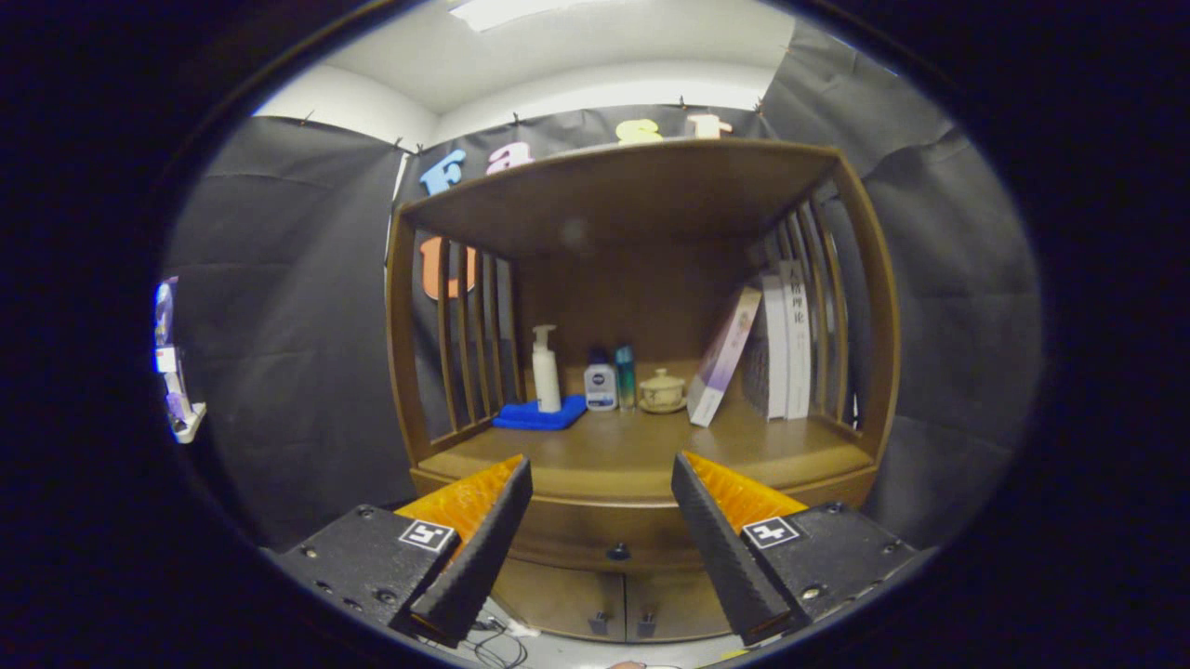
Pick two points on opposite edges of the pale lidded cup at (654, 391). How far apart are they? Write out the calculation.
Actual span ≈ 8.6 cm
Edge pixels: (637, 391), (685, 391)
Apparent span = 685 - 637 = 48 px
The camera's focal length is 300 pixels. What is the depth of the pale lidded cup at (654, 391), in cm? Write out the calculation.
Depth = focal length × actual span / apparent span = 300 × 8.6 / 48 = 53.8 cm
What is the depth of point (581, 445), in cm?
39.7
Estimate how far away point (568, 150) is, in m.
1.014
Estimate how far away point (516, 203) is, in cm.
33.8
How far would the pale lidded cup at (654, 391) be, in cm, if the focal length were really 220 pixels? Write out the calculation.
Depth = focal length × actual span / apparent span = 220 × 8.6 / 48 = 39.4 cm
